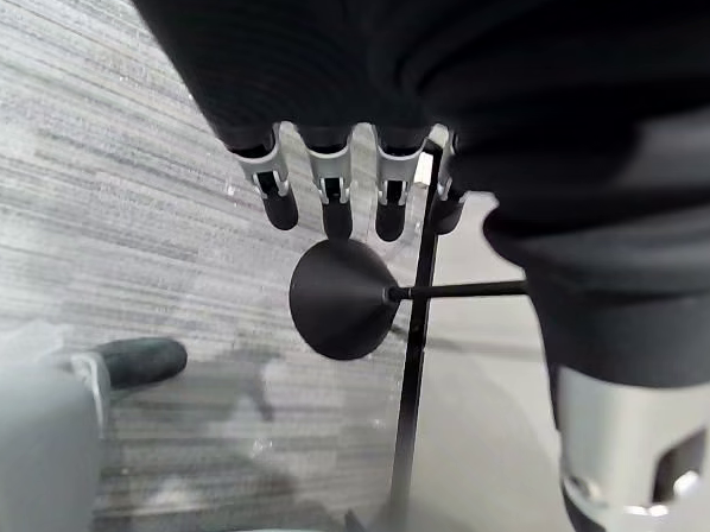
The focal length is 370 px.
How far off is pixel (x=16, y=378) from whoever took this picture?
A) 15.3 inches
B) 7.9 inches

B

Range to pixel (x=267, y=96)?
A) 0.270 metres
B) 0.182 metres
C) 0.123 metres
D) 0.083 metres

D

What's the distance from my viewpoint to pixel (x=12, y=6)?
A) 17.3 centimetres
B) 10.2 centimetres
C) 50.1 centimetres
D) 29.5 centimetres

C

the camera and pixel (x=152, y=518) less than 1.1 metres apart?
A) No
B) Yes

B

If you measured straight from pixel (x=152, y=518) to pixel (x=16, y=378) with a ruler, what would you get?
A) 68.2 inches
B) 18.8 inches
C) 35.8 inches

B

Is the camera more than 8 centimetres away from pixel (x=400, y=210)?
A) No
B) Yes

B

